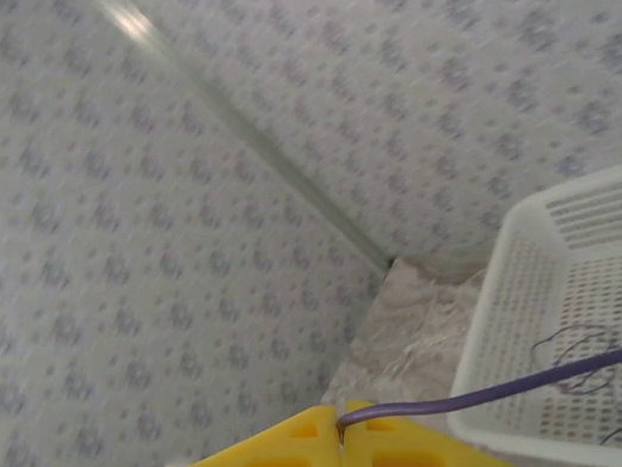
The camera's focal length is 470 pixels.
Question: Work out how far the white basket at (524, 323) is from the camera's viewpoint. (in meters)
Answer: 0.564m.

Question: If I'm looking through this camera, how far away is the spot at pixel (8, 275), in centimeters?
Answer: 69.6cm.

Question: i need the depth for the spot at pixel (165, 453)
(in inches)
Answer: 30.1in.

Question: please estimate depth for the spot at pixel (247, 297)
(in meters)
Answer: 0.883m.

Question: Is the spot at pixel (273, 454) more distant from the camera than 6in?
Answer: No.

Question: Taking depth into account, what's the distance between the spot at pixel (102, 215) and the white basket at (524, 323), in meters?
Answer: 0.656m.

